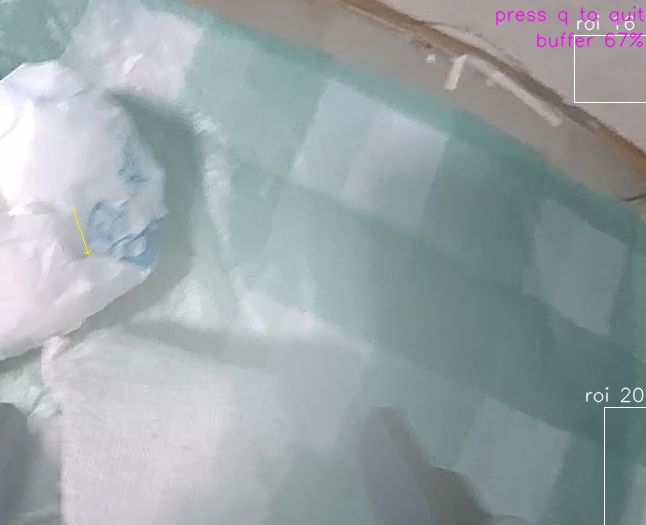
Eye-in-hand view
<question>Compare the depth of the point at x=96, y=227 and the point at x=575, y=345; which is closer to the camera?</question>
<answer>The point at x=96, y=227.</answer>
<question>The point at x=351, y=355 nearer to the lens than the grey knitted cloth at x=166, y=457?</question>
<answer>No.</answer>
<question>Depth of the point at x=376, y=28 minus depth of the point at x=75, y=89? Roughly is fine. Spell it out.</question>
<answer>Eight hundred twenty-one millimetres.</answer>
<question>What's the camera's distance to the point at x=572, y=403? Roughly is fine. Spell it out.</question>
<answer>One hundred forty-nine millimetres.</answer>
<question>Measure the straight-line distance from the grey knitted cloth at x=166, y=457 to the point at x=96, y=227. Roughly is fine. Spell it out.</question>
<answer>Forty-six millimetres.</answer>
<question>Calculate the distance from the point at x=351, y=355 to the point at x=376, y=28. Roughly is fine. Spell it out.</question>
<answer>Eight hundred ninety-one millimetres.</answer>
